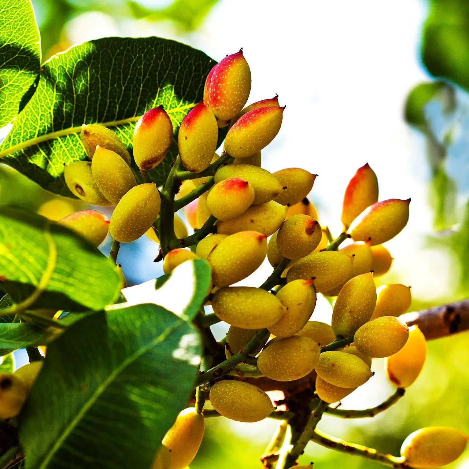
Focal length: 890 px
- I'd like to know the width of the pale speckled fruit skin at pixel (247, 307). A rough figure will do.
- about 0.01 meters
- Let me know the length of the green stem at pixel (368, 410). A rough figure will do.
- about 0.03 meters
- What's the distance to the pale speckled fruit skin at pixel (247, 307) from the camera position? A rough figure will do.
- about 0.24 meters
- What does the pale speckled fruit skin at pixel (247, 307) measure lengthwise? A rough figure will do.
- about 0.02 meters
- What's your best estimate of how long the red-tipped pistachio at pixel (198, 139) is? A rough figure will do.
- about 0.02 meters
- For the red-tipped pistachio at pixel (198, 139) and the green stem at pixel (368, 410), which is farther from the camera?
- the green stem
